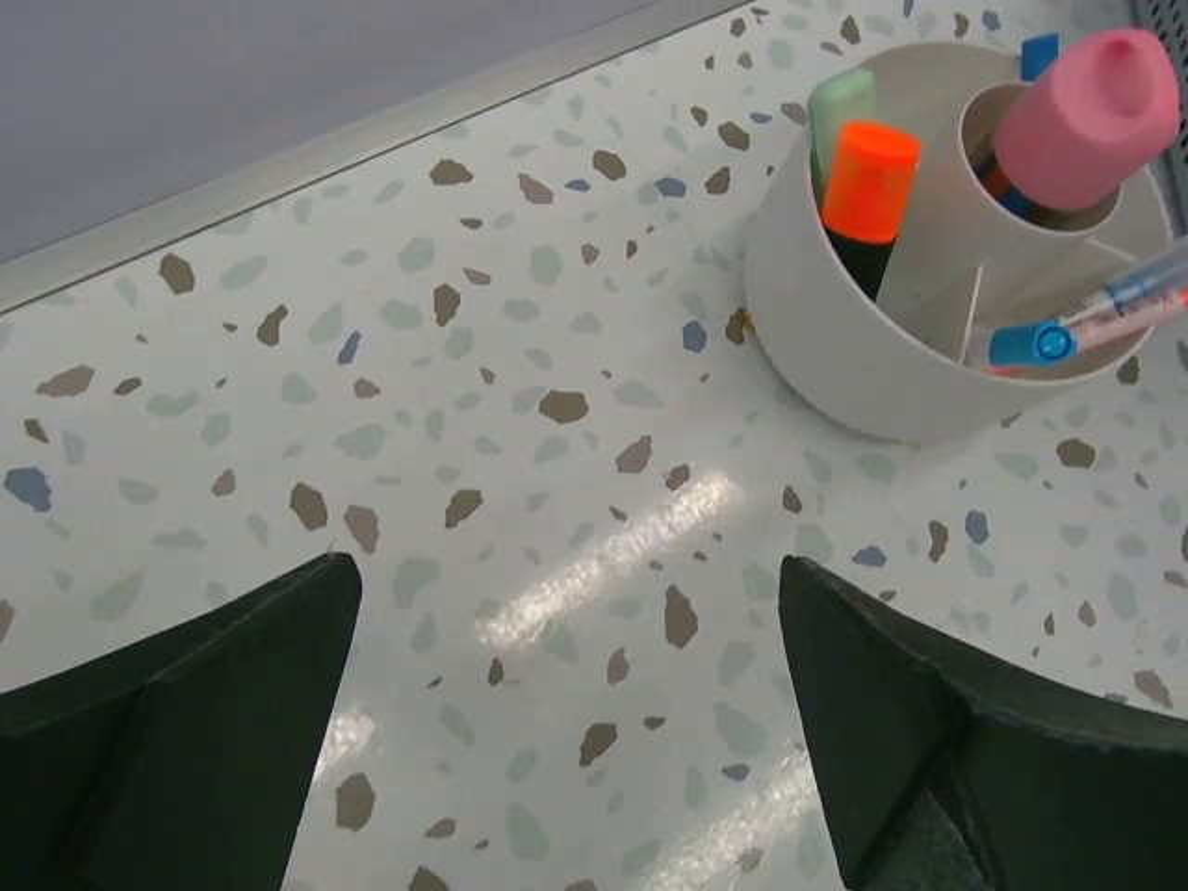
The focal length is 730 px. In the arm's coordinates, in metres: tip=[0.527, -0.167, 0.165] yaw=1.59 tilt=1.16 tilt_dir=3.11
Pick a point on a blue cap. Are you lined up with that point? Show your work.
Blue cap: pixel (1042, 344)
Going straight down, the gripper lands at: (537, 630)
Offset right in the picture ≈ 0.162 m
Offset up in the picture ≈ 0.085 m
Picture right, in the arm's axes = (cos(yaw), sin(yaw)) = (cos(1.59), sin(1.59)) = (-0.019, 1.000)
Picture up, in the arm's axes = (-sin(yaw), cos(yaw)) = (-1.000, -0.019)
Move = offset right × picture right + offset up × picture up = 0.162 × (-0.019, 1.000) + 0.085 × (-1.000, -0.019) = (-0.088, 0.160) m
New position = tip + move = (0.527, -0.167) + (-0.088, 0.160) = (0.439, -0.007) m
Distance to move = √((-0.088)² + 0.160²) = 0.183 m
Lined up (within 0.02 m)? 0.183 ≥ 0.02, so no
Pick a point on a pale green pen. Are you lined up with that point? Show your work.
Pale green pen: pixel (843, 101)
Going straight down, the gripper lands at: (537, 630)
Offset right in the picture ≈ 0.098 m
Offset up in the picture ≈ 0.172 m
Picture right, in the arm's axes = (cos(yaw), sin(yaw)) = (cos(1.59), sin(1.59)) = (-0.019, 1.000)
Picture up, in the arm's axes = (-sin(yaw), cos(yaw)) = (-1.000, -0.019)
Move = offset right × picture right + offset up × picture up = 0.098 × (-0.019, 1.000) + 0.172 × (-1.000, -0.019) = (-0.174, 0.095) m
New position = tip + move = (0.527, -0.167) + (-0.174, 0.095) = (0.353, -0.072) m
Distance to move = √((-0.174)² + 0.095²) = 0.198 m
Lined up (within 0.02 m)? 0.198 ≥ 0.02, so no
